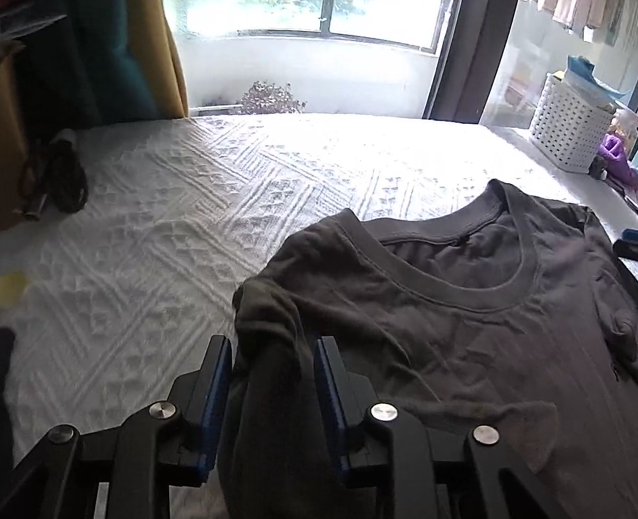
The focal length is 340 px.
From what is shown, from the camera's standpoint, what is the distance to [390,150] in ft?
1.064

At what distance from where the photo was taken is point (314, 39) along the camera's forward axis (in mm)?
1521

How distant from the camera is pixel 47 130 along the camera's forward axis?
231 mm

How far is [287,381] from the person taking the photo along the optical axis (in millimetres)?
126

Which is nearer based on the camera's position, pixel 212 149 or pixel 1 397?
pixel 1 397

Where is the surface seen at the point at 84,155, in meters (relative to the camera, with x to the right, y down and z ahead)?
(-0.204, -0.095, 0.241)

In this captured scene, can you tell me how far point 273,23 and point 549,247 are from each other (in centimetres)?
176.1

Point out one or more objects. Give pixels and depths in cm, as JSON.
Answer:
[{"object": "dark grey T-shirt", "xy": [470, 332], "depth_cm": 19.0}, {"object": "white textured bedspread", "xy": [176, 226], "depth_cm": 20.6}]

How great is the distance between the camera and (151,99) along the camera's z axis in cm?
27.3

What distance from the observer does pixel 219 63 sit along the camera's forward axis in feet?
4.709

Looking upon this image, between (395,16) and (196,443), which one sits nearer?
(196,443)

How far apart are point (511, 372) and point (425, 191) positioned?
0.169 metres

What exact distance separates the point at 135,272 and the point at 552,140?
1.774ft

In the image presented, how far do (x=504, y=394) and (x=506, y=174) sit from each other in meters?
0.274

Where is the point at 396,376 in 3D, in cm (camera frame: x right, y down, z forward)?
(4.0, 5.7, 16.0)

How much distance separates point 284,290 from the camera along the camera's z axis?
0.175 metres

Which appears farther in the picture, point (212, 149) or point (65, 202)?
point (212, 149)

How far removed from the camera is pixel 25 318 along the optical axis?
138 mm
